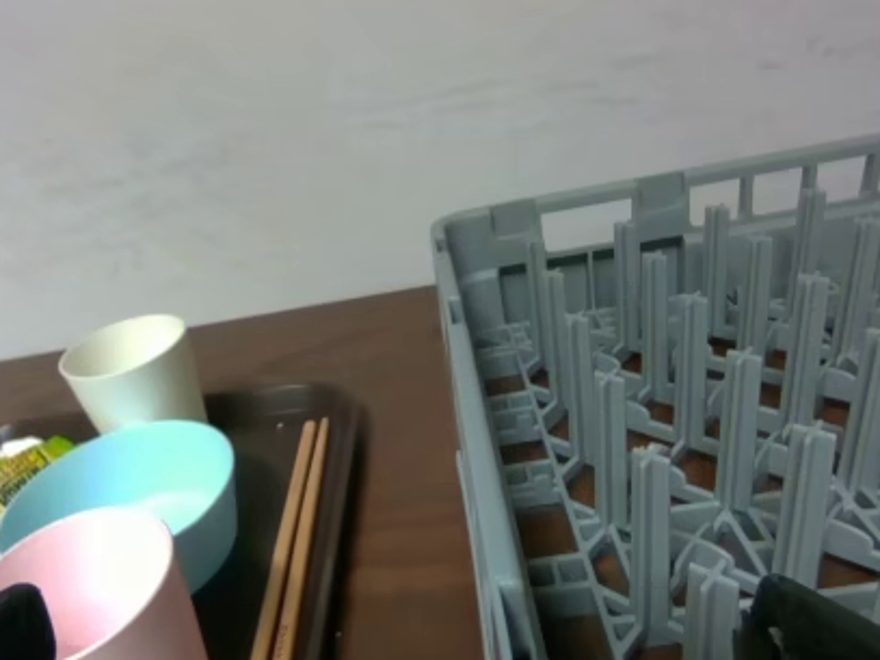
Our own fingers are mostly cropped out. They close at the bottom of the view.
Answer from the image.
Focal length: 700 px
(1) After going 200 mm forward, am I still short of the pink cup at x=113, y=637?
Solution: nope
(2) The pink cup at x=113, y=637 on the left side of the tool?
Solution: yep
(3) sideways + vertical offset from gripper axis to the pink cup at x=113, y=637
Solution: left 84 mm, then down 88 mm
